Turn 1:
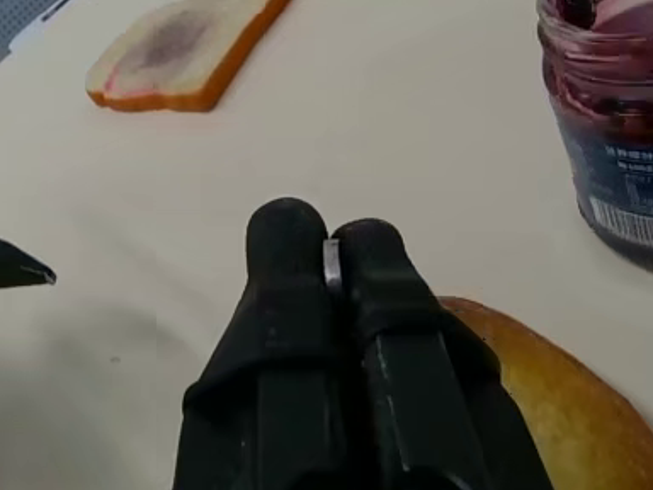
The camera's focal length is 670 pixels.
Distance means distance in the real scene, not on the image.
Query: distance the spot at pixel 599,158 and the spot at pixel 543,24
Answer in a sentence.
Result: The distance from the spot at pixel 599,158 to the spot at pixel 543,24 is 35 mm.
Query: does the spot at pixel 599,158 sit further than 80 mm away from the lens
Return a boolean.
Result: true
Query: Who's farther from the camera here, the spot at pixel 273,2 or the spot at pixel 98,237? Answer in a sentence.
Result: Between the spot at pixel 273,2 and the spot at pixel 98,237, the object deeper in the scene is the spot at pixel 273,2.
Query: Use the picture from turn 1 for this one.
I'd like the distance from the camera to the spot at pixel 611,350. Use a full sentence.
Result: The distance between the camera and the spot at pixel 611,350 comes out to 184 mm.
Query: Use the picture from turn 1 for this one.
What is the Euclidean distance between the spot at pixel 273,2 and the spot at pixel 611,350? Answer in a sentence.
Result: The actual distance between the spot at pixel 273,2 and the spot at pixel 611,350 is close to 281 mm.
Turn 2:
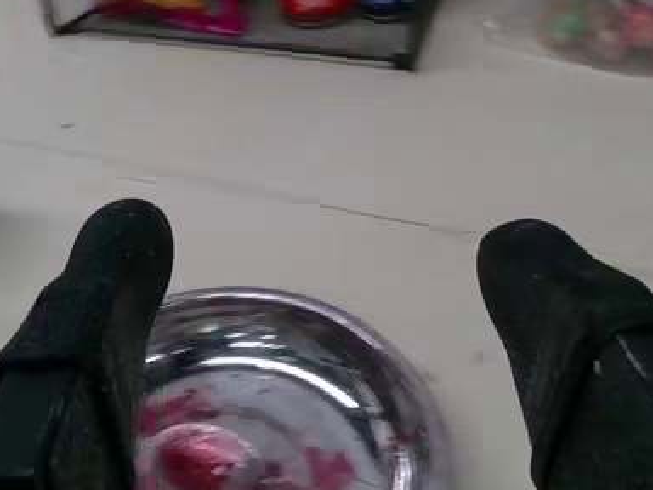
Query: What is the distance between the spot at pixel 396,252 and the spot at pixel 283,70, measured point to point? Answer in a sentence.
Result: A string stretched from the spot at pixel 396,252 to the spot at pixel 283,70 would measure 203 mm.
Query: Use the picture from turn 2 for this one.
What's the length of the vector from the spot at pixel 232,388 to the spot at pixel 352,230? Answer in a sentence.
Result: Going straight from the spot at pixel 232,388 to the spot at pixel 352,230 covers 112 mm.
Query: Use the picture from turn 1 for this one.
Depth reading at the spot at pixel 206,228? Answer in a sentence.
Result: From where the picture was taken, the spot at pixel 206,228 is about 290 mm away.
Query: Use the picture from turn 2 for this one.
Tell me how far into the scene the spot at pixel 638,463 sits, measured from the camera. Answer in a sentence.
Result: From the look of it, the spot at pixel 638,463 is 69 mm from the camera.
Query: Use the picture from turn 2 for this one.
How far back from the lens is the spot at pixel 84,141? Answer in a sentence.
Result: Looking through the camera, the spot at pixel 84,141 is about 389 mm away.
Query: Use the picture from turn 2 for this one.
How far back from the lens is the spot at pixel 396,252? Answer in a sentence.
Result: Relative to the camera, the spot at pixel 396,252 sits at a depth of 315 mm.
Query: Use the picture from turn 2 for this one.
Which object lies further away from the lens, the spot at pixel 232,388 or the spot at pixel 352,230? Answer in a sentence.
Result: Seen from the camera, of the spot at pixel 232,388 and the spot at pixel 352,230 the further one is the spot at pixel 352,230.
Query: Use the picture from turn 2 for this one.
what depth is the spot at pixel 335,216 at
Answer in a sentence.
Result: Seen from the camera, the spot at pixel 335,216 lies at a depth of 337 mm.
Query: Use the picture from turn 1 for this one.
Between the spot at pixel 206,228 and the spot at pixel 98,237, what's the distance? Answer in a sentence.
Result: The vector from the spot at pixel 206,228 to the spot at pixel 98,237 has a length of 69 mm.
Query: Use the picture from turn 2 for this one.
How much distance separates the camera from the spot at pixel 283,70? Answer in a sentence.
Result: Along the camera's viewing axis, the spot at pixel 283,70 is 462 mm out.
